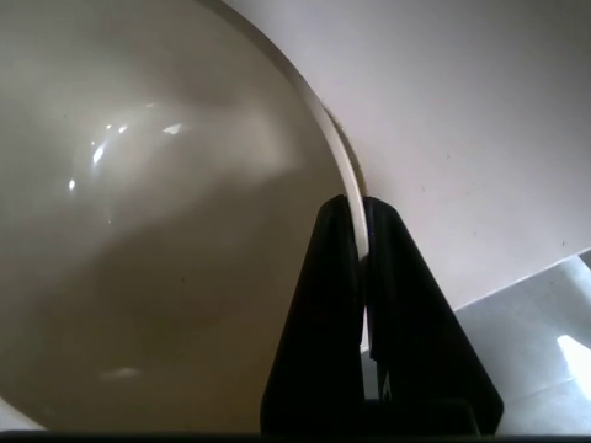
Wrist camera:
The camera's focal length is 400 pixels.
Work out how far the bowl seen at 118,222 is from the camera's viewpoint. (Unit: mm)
It's 179 mm away.

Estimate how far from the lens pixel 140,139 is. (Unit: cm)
Looks like 17.2 cm.

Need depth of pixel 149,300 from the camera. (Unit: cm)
It's about 17.7 cm away.

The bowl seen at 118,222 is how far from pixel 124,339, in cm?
Roughly 4.9 cm.

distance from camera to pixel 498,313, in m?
Pixel 498,313 sits about 0.528 m away.

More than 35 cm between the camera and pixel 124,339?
Nope

